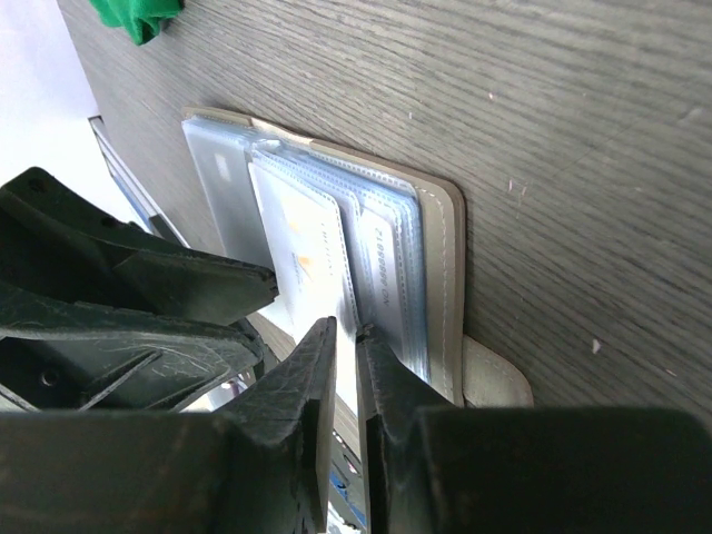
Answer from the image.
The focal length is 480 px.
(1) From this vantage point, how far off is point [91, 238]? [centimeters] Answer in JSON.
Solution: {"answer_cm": 19.8}
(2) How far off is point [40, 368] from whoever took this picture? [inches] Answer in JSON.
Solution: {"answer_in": 6.9}
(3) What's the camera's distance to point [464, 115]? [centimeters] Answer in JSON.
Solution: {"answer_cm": 9.4}
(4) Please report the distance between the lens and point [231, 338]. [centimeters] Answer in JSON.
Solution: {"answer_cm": 16.8}
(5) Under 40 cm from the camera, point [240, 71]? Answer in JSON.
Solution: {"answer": true}
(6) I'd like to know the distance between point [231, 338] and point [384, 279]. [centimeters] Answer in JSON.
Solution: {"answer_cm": 6.6}
